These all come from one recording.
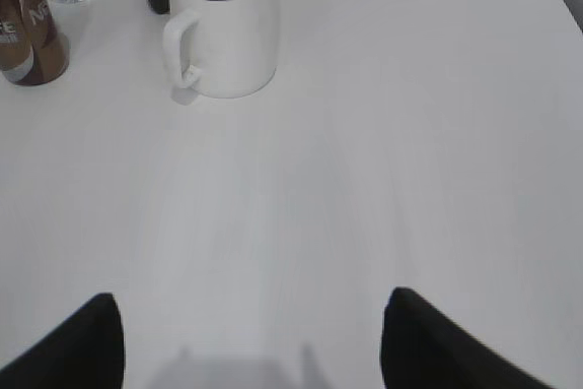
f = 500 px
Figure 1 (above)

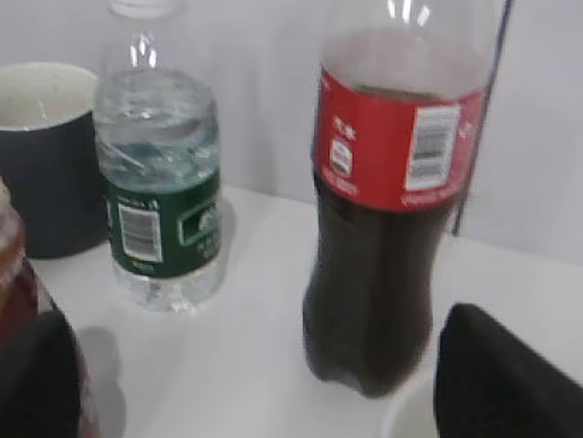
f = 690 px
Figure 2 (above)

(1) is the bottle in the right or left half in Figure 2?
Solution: Left
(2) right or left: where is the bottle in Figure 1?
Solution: Left
